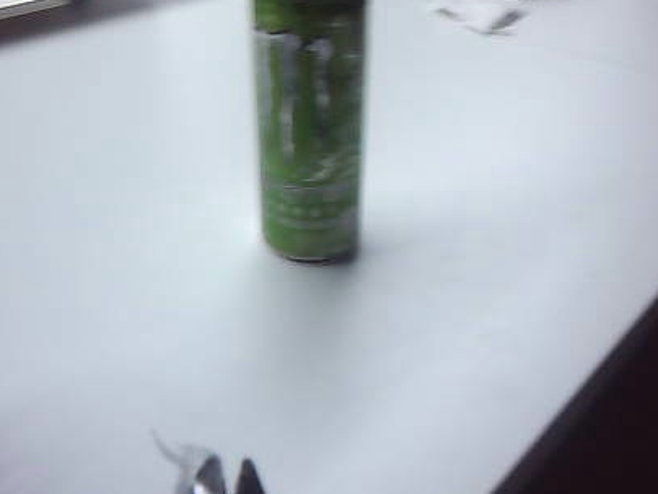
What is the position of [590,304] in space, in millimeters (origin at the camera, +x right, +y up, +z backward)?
(130, -28, -378)

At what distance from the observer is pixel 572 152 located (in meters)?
0.519

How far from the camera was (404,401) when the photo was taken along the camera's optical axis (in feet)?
1.049

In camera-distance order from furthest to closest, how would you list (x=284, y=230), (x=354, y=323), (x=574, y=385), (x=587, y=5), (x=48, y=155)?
1. (x=587, y=5)
2. (x=48, y=155)
3. (x=284, y=230)
4. (x=354, y=323)
5. (x=574, y=385)

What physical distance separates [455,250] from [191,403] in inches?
6.85

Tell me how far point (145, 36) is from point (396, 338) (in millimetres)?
478

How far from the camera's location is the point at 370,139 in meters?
0.528

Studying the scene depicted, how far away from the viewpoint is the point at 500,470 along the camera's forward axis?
0.292 metres

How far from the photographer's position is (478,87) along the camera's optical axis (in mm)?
615

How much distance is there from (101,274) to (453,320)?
18.1 cm

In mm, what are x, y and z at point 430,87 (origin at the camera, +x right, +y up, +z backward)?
(85, 133, -613)

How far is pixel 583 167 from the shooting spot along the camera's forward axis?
50.1cm

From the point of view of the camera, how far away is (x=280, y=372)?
1.086ft

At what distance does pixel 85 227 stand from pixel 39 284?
55 millimetres

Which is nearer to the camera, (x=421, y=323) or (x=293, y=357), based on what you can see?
(x=293, y=357)

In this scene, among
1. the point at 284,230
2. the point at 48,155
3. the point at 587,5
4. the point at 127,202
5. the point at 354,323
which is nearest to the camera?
the point at 354,323

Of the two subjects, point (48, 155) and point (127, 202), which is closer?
point (127, 202)

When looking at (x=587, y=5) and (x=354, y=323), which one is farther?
(x=587, y=5)

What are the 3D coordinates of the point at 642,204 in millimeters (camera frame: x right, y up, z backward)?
(191, 26, -461)

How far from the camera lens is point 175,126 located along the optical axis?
536 mm

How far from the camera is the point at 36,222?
425mm

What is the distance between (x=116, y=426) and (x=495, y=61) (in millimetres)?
500

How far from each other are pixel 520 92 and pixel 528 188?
162mm
